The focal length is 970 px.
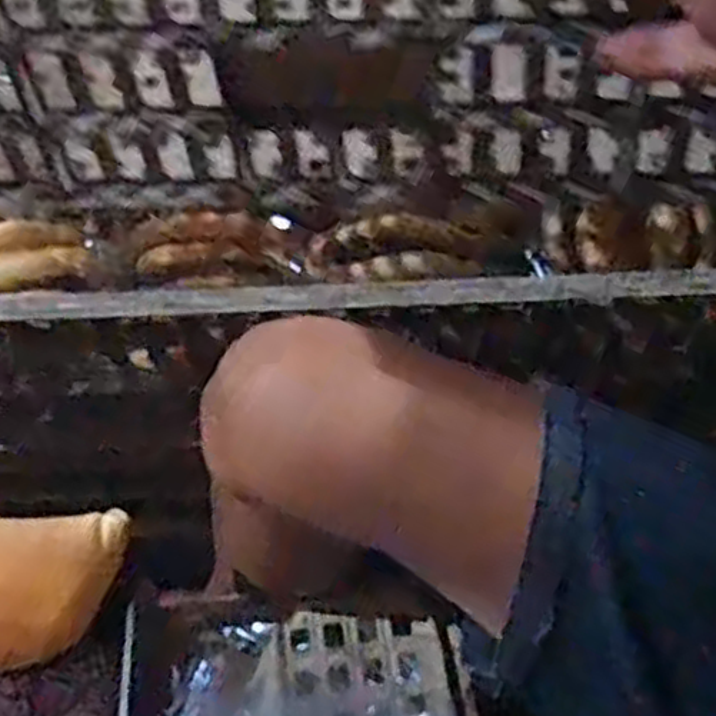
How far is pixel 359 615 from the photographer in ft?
1.974

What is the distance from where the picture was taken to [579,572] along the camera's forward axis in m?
0.423

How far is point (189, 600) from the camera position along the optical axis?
2.000 ft

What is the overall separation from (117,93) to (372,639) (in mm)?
344

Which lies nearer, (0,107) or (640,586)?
(640,586)

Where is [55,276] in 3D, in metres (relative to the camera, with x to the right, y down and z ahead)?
(-0.198, -0.053, 0.638)

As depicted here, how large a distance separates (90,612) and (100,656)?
37mm

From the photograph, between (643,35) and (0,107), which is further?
(0,107)

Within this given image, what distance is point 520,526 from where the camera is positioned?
0.427 metres

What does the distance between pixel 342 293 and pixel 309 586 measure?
7.96 inches

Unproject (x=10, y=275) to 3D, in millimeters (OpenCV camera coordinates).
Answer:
(-225, -54, 633)

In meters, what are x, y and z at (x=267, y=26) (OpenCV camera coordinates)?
(-0.040, -0.148, 0.433)

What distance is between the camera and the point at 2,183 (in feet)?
1.709

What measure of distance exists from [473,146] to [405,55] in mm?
68

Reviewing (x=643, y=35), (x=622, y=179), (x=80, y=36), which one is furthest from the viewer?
(x=622, y=179)

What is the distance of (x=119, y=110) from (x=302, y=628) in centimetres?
32.2

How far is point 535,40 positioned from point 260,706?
387 millimetres

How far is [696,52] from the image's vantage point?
37.3 cm

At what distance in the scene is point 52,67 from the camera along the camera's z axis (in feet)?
1.496

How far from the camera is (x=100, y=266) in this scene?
64.9 cm

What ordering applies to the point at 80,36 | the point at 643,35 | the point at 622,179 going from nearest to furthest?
the point at 643,35
the point at 80,36
the point at 622,179

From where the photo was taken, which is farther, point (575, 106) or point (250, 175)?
point (250, 175)

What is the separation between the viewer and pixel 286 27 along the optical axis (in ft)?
1.411
